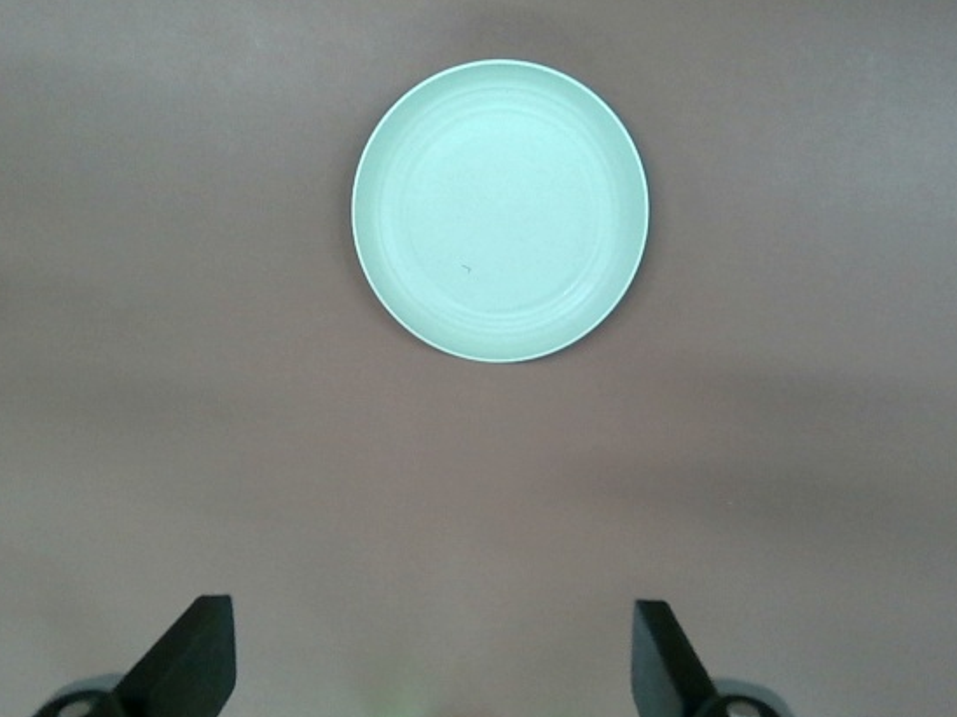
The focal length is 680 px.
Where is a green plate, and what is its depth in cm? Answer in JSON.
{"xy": [502, 211], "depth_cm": 53.2}
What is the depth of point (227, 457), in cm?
60.8
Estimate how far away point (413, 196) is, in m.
0.53
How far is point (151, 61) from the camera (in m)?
0.52
